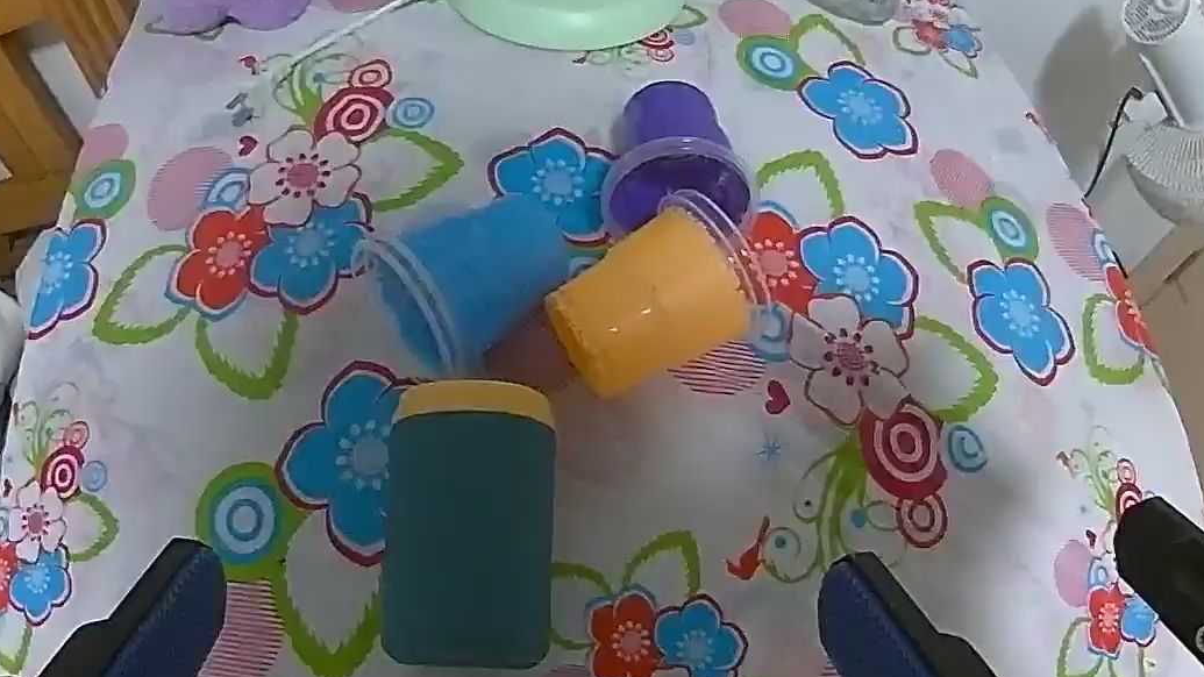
(1) Treated as a south-up map, would the orange cup at column 675, row 289 lie to the north of the purple cup at column 669, row 136? Answer in JSON.
Solution: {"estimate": "yes"}
(2) To carry the blue cup at column 455, row 278 over to the orange cup at column 675, row 289, should the arm head toward the left side of the frame? Answer in JSON.
Solution: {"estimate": "no"}
(3) Packing a shelf left to right in the order shown in the photo, does the blue cup at column 455, row 278 go in after or before the purple cup at column 669, row 136? Answer in JSON.
Solution: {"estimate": "before"}
